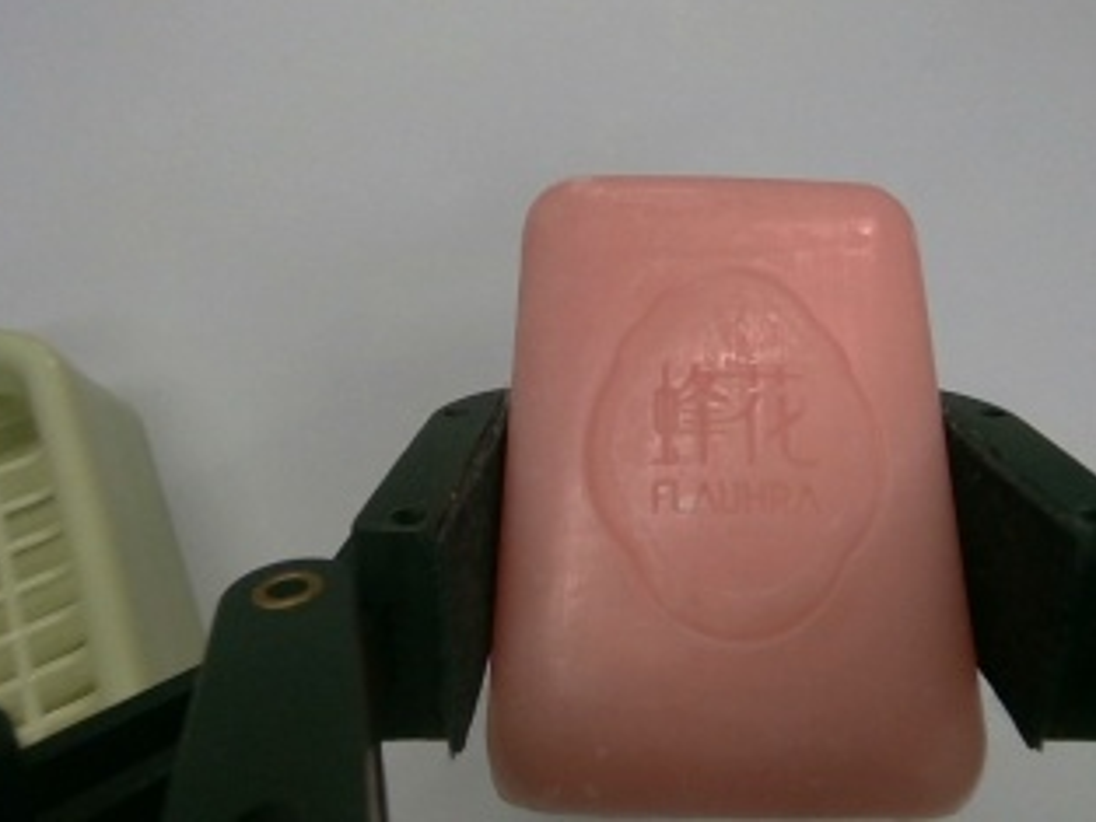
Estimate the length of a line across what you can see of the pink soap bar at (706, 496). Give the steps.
True size ≈ 4.5 cm
Endpoints: (505, 496), (947, 496)
Size in the image = 947 - 505 = 442 px
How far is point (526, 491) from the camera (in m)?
0.08
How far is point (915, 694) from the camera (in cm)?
6.9
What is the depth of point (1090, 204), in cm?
24.8
